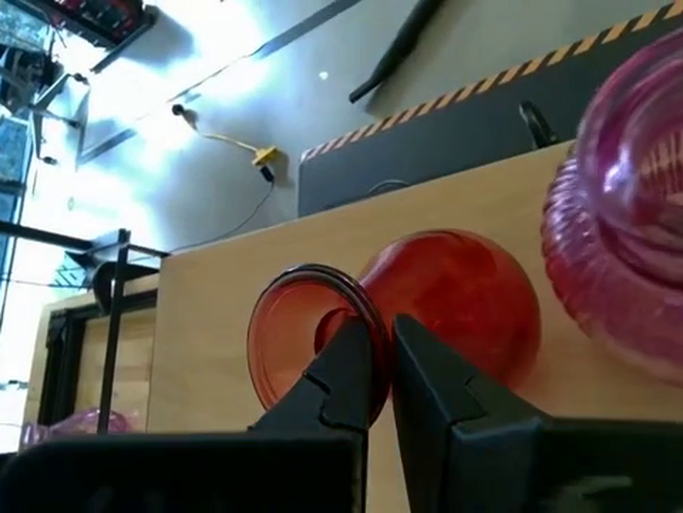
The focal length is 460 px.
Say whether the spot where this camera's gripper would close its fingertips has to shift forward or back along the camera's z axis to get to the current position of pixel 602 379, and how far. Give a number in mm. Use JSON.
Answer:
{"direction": "forward", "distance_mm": 55}

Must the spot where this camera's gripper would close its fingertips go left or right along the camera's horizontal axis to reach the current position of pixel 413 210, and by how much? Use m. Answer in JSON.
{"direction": "right", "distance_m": 0.025}

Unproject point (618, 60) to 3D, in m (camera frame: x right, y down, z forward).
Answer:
(0.665, -0.470, 1.112)

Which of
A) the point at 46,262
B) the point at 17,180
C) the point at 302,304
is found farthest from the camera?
the point at 17,180

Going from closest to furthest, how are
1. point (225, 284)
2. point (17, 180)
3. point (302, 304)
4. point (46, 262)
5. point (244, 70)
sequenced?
1. point (302, 304)
2. point (225, 284)
3. point (244, 70)
4. point (46, 262)
5. point (17, 180)

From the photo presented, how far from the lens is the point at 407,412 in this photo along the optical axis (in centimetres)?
8.1

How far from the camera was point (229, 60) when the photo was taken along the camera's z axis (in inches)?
89.00

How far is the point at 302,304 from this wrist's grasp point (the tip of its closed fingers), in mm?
23

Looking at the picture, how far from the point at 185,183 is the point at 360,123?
1.058m

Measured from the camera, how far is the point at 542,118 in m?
0.318

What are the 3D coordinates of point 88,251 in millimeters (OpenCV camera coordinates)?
(-1458, -28, 2639)

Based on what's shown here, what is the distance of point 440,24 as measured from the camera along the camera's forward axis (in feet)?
4.902

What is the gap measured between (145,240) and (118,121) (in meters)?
1.001

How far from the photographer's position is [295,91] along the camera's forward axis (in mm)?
1885

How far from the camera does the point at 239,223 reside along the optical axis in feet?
6.346

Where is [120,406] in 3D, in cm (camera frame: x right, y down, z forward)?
(-29.7, 20.1, 61.3)

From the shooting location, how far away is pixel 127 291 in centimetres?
64.6

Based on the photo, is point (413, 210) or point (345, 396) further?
point (413, 210)

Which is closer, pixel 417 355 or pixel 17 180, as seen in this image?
pixel 417 355

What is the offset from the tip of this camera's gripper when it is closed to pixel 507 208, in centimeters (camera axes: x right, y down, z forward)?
(6.1, -3.9, 8.8)

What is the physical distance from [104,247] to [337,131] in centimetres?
163.1

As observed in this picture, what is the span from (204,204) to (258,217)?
40.7cm

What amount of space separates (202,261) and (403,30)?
1466mm

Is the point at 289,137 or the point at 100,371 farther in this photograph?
the point at 289,137

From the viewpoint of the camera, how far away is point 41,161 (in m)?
3.424

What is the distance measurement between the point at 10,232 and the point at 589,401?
2.883 metres

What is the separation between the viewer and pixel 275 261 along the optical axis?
0.277 metres
